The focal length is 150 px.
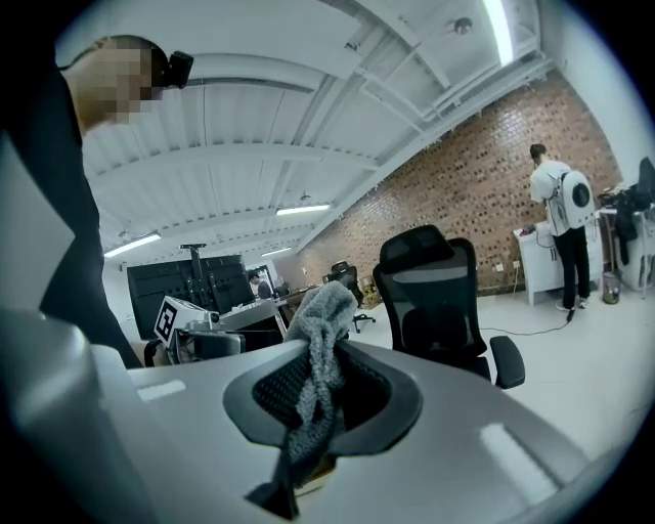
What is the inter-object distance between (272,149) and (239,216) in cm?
176.1

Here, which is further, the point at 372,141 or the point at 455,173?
the point at 372,141

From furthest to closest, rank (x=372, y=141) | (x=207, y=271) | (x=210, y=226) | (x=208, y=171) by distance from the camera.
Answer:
1. (x=210, y=226)
2. (x=372, y=141)
3. (x=208, y=171)
4. (x=207, y=271)

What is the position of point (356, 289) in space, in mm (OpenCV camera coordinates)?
(473, 439, 2570)

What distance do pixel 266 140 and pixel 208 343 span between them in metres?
2.255

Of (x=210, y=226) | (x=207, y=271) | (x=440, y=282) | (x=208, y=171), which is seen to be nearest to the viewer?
(x=440, y=282)

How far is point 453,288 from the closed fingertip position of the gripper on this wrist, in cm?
72.8

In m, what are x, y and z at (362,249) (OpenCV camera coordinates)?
(0.803, -0.332, 3.580)

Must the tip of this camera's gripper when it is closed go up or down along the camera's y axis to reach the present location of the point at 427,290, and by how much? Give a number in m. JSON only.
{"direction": "down", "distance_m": 0.074}

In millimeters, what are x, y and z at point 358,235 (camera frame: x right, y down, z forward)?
(709, -648, 3580)

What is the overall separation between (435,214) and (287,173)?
2.506m

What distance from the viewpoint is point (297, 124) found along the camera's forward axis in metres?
1.479

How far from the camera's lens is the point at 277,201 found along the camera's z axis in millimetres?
3096

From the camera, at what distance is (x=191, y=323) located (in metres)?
0.204

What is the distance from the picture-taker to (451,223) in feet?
6.323

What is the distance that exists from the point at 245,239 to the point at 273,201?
5.862 ft

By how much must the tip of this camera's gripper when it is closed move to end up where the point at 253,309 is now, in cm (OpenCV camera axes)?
(-36.8, 17.7, 59.9)

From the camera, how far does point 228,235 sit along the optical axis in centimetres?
372.3

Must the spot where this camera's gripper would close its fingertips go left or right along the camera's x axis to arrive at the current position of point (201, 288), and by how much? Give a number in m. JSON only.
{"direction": "left", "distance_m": 1.150}

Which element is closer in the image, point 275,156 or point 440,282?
point 440,282

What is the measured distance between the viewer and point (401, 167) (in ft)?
7.600

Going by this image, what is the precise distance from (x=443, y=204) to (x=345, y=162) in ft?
5.579

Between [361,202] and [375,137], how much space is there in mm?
1382

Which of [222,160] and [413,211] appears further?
[413,211]

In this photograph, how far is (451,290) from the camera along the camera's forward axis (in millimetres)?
575

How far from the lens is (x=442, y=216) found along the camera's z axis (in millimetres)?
2018

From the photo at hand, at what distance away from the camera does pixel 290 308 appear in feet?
2.612
